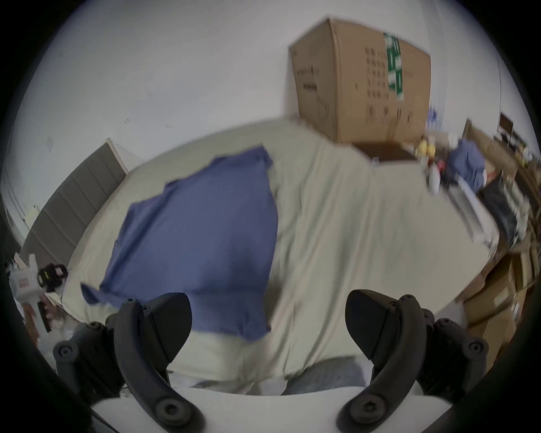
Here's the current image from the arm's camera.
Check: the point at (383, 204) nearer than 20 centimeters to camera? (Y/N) N.
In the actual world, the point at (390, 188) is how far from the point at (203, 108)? Approx. 112.4 centimeters.
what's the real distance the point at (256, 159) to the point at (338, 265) Approx. 41.3 centimeters.
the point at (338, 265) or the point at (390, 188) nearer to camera The point at (338, 265).
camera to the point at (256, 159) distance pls Approx. 51.6 centimeters.
